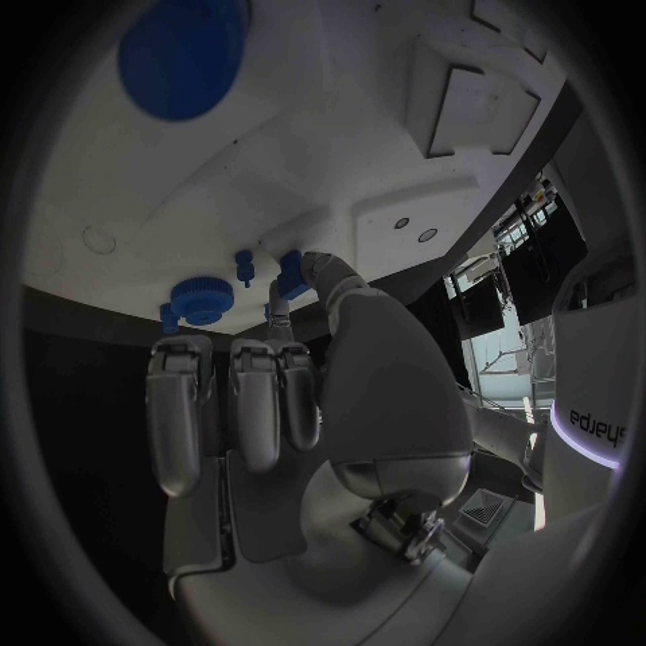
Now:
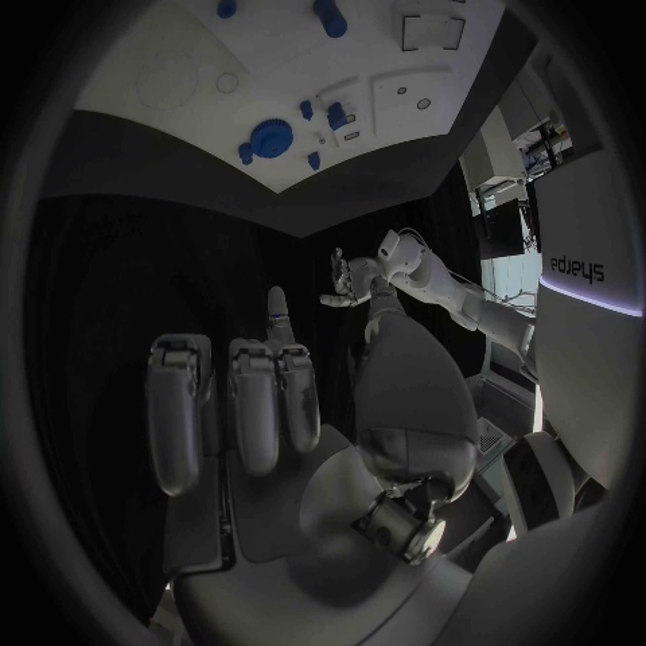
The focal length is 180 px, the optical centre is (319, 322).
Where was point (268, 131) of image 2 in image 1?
[193, 296]
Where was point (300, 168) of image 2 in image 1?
[257, 315]
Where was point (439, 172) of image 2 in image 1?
[425, 287]
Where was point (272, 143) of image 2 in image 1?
[201, 313]
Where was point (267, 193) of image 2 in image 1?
[219, 334]
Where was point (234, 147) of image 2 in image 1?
[154, 306]
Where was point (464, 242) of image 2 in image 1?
[443, 331]
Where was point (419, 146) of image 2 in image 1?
[409, 272]
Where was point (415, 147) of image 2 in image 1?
[404, 274]
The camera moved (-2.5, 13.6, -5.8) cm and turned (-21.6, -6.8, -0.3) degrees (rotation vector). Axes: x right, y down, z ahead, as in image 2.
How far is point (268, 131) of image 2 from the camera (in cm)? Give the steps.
Same point in image 1: (193, 296)
Lens distortion: too large to triangulate
Depth: about 18.0 cm
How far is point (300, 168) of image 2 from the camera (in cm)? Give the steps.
Same point in image 1: (257, 315)
Lens distortion: too large to triangulate
Depth: about 30.4 cm
